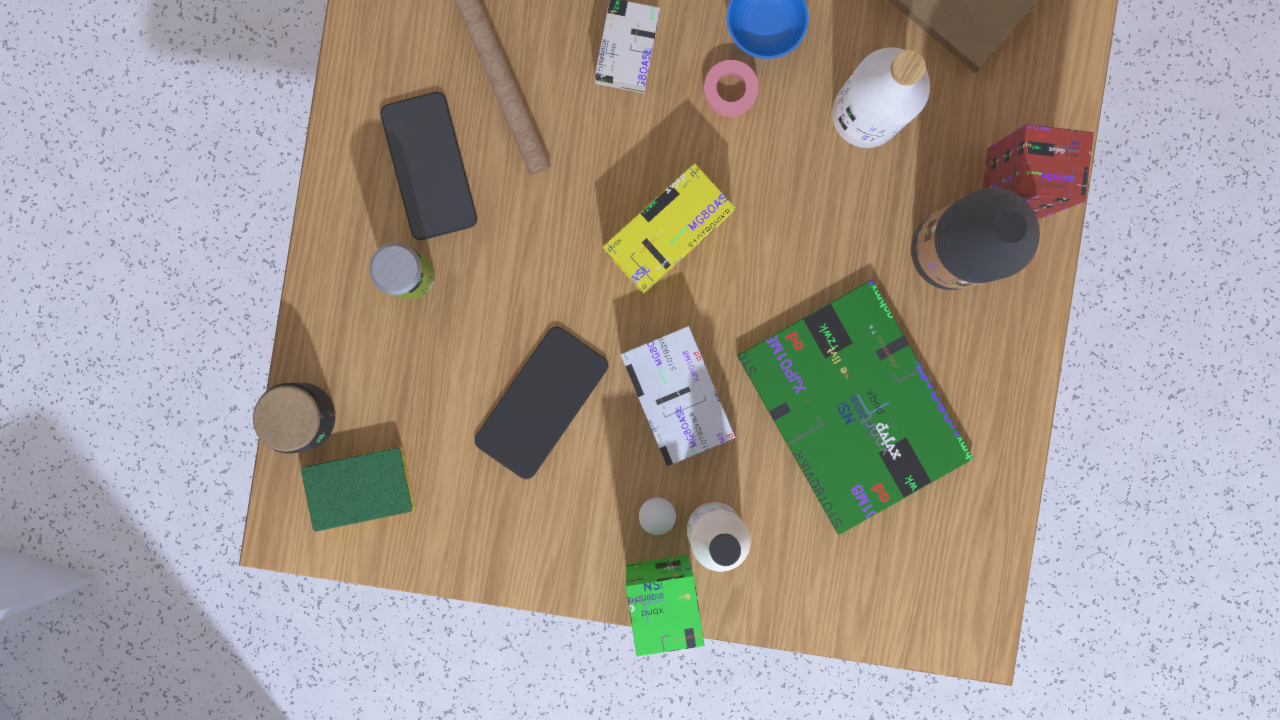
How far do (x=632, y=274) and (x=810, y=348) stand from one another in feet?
0.695

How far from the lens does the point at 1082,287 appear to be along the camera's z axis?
2.936 metres

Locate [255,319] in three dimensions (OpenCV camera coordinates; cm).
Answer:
(-61.4, -6.5, 292.9)

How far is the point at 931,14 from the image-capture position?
195.4 centimetres

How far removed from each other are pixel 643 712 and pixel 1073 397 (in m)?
0.852

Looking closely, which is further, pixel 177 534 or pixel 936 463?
pixel 177 534

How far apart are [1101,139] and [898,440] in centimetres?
116.5

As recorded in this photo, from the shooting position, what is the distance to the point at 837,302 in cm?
196.3

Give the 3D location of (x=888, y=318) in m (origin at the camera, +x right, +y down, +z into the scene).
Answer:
(0.266, -0.044, 1.963)

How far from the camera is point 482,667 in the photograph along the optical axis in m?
2.927

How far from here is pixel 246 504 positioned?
2.927 meters

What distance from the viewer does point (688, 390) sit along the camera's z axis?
1920 mm

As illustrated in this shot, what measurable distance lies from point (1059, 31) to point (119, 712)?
72.29 inches

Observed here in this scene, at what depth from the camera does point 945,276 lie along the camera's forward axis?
1.868 meters

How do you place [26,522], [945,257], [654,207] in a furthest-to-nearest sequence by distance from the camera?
[26,522]
[654,207]
[945,257]

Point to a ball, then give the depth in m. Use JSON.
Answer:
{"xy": [657, 516], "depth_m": 1.941}

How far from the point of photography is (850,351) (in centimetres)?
196.3

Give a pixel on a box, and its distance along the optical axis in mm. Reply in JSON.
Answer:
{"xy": [1042, 166], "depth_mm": 1788}

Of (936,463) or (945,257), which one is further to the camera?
(936,463)
